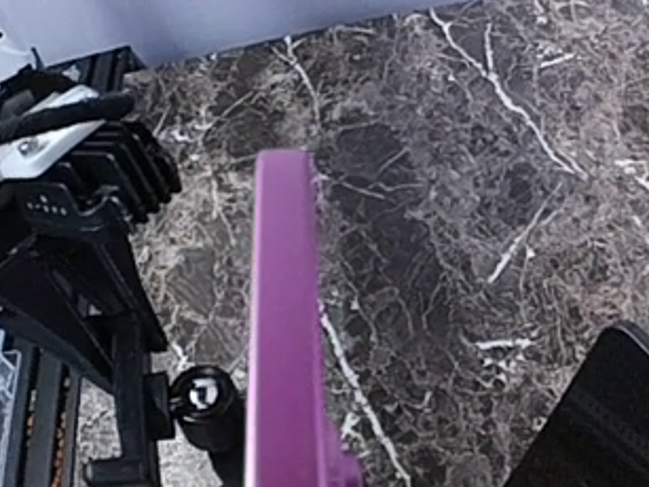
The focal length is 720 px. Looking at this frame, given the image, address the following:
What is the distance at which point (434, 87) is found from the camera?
679 millimetres

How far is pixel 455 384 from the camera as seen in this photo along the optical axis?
1.598 feet

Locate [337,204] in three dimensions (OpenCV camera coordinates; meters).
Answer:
(0.011, -0.033, 0.608)

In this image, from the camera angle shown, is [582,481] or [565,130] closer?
[582,481]

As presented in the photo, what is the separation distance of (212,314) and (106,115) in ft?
1.199

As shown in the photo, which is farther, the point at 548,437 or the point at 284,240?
the point at 548,437

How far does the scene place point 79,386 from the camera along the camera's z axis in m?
0.537

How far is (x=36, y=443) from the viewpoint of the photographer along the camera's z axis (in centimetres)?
51.0

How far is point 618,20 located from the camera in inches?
27.56

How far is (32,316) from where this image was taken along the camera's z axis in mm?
252

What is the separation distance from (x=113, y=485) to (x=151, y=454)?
0.062ft

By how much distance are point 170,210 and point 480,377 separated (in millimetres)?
313

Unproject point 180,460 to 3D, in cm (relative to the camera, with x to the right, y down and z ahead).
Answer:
(-9.9, 15.1, 48.4)

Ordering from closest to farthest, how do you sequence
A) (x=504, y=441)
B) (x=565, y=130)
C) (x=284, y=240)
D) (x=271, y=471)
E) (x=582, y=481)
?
(x=271, y=471), (x=284, y=240), (x=582, y=481), (x=504, y=441), (x=565, y=130)

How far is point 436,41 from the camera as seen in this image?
0.725 meters

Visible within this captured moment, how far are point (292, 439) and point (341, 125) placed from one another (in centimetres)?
61.2

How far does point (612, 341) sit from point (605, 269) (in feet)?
0.935

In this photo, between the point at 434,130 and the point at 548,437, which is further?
the point at 434,130

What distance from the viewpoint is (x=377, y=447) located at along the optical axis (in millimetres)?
468

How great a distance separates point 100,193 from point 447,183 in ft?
1.444

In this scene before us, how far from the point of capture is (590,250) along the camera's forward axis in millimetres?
532

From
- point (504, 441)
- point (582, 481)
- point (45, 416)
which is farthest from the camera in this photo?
point (45, 416)

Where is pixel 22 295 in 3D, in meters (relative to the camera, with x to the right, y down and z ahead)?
(-0.110, 0.020, 0.248)
